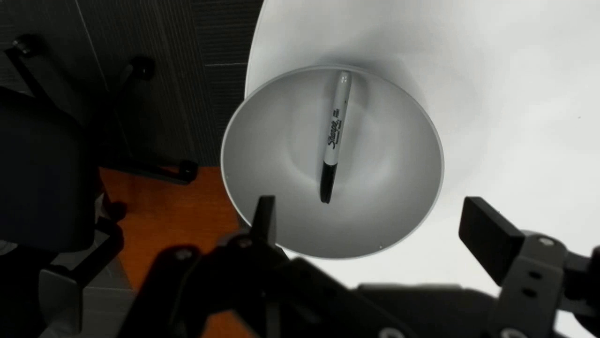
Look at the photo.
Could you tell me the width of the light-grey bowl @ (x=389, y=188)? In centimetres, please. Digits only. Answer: 17.6
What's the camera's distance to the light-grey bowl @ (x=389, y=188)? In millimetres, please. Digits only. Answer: 329
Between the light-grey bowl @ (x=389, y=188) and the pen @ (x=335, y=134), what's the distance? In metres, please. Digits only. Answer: 0.079
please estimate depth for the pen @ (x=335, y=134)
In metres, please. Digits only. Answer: 0.297
